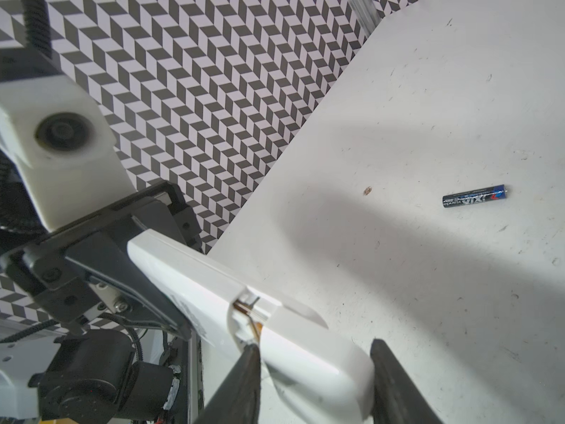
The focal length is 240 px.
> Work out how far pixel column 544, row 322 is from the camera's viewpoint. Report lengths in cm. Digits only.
11.1
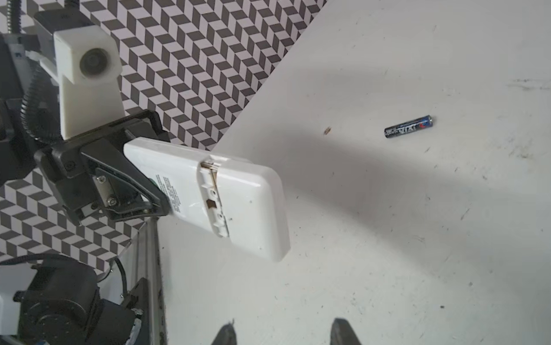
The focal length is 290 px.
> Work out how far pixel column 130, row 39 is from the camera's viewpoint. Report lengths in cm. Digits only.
59.2
